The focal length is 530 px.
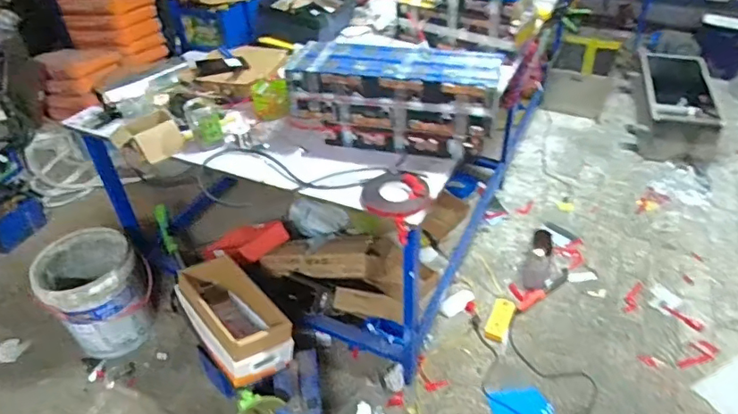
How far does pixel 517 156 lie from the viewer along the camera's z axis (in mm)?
2631

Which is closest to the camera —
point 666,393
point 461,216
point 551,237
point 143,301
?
point 666,393

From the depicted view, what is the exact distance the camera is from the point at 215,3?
1.902 meters

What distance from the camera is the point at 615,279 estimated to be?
2.021 meters

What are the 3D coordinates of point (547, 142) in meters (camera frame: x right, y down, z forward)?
(0.919, -0.334, 2.725)

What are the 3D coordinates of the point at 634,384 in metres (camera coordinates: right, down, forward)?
(0.835, 0.557, 1.660)

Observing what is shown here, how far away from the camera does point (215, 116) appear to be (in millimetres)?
1476

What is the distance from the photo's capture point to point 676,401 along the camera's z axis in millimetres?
1608

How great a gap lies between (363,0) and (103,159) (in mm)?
1252

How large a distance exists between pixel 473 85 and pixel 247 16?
104.9 centimetres

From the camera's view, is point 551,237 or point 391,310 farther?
point 551,237

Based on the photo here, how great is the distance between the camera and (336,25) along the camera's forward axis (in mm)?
1905

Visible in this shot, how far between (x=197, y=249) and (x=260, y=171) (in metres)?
0.868

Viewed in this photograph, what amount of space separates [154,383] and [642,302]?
5.650 feet

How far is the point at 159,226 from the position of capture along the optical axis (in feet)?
6.456

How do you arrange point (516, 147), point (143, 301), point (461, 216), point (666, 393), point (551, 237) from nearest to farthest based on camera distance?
point (666, 393) → point (143, 301) → point (551, 237) → point (461, 216) → point (516, 147)

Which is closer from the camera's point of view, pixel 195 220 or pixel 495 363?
pixel 495 363

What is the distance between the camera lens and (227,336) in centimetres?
144.3

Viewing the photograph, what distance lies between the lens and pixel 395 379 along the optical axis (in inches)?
66.29

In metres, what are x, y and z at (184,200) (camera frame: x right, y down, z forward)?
(-0.722, -0.026, 2.068)

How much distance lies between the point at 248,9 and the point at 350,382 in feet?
4.519

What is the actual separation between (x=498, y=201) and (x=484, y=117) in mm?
1098
